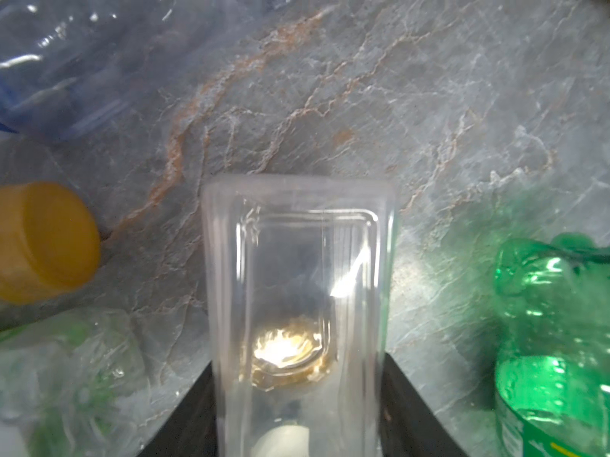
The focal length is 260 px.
Compute the norm of the vector from point x=105, y=294 to point x=406, y=33.
A. 26.5 cm B. 9.6 cm C. 18.9 cm D. 13.4 cm

C

From the camera, how far is point x=105, y=294?
A. 18.9 cm B. 12.3 cm C. 29.2 cm

B

From this vantage point, how far off is point x=580, y=403?
A. 48.6 cm B. 22.6 cm C. 104.5 cm D. 10.5 cm

D

If you stretched a string from point x=600, y=301 straight to point x=167, y=313, how long would it be?
A. 39.8 cm B. 26.8 cm C. 18.1 cm D. 59.1 cm

C

Estimate the camera's range to point x=600, y=301.
A. 4.6 cm B. 9.9 cm

B

distance camera point x=31, y=136
A. 11.0 cm B. 44.0 cm C. 22.0 cm D. 87.8 cm

A

the camera and point x=406, y=33 less than 5 cm apart?
A. No B. Yes

A

